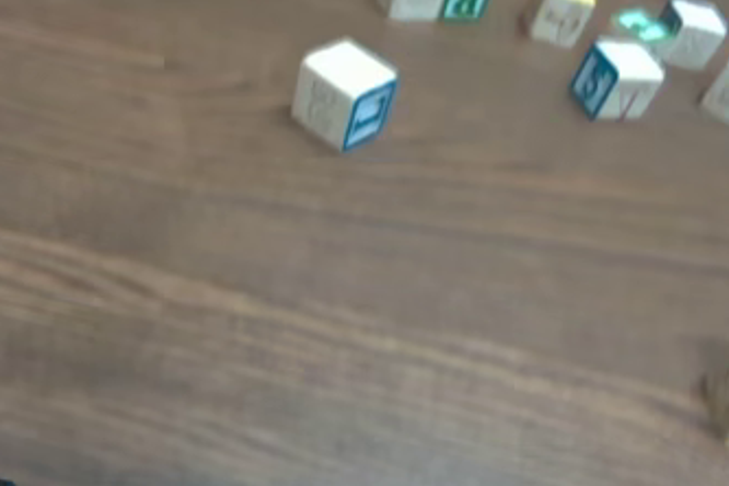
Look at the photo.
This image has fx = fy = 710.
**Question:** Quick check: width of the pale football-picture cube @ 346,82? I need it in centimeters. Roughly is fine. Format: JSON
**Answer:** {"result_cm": 5}

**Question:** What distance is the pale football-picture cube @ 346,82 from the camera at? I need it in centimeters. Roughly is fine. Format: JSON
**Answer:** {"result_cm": 29}

